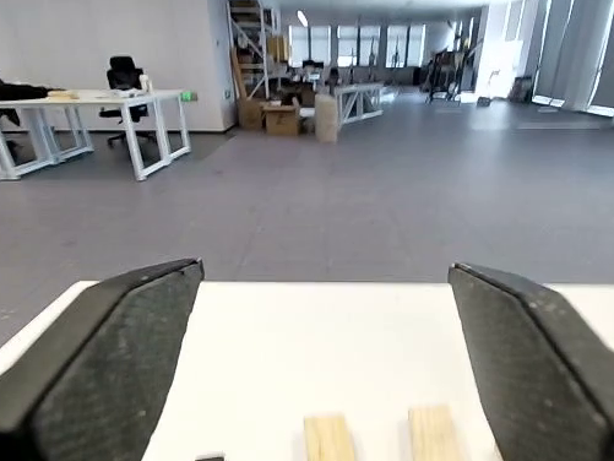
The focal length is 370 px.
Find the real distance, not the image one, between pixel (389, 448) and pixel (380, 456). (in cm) Looks like 1.1 centimetres.
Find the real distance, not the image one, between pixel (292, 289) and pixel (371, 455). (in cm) Looks like 25.7 centimetres.
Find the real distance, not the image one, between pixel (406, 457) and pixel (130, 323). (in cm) Looks like 29.9 centimetres.
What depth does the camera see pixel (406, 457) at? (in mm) It's roughly 288 millimetres from the lens.
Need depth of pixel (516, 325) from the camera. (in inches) Around 2.5 inches.
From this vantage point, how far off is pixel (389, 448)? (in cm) I'd estimate 29.7 centimetres.
